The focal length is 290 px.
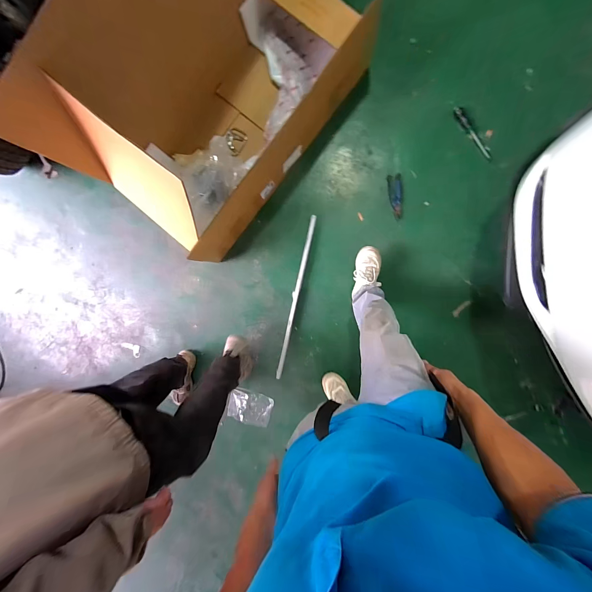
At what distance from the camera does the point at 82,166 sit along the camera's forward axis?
1.078m

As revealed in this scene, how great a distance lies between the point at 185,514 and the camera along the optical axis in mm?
1564

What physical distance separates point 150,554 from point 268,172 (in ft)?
6.703

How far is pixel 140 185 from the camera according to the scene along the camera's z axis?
113.6 cm

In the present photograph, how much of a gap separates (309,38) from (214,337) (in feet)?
4.516

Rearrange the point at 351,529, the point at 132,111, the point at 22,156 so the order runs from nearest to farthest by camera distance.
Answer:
1. the point at 351,529
2. the point at 132,111
3. the point at 22,156

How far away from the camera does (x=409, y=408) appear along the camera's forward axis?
19.81 inches

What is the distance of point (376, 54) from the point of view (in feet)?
3.941

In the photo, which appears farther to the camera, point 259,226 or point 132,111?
point 259,226

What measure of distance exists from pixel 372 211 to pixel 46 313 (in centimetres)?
175.9

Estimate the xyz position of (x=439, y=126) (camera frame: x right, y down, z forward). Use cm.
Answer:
(60.0, -70.5, 119.8)

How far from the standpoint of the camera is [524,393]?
1.271 metres

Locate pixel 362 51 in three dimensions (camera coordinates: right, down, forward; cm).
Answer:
(25.1, -92.4, 108.6)

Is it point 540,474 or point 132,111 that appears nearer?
point 540,474

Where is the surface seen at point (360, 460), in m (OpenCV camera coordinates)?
(0.086, 0.218, 0.380)

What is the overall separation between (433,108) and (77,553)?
5.416 ft

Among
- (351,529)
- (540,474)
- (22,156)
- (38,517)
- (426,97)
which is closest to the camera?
(351,529)

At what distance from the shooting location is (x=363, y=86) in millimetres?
1251

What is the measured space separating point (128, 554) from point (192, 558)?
1.429 m

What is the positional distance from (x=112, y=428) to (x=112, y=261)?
1.134 metres

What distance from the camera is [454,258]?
4.104ft

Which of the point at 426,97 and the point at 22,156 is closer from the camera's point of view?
the point at 426,97

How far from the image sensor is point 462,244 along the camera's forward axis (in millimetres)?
1231
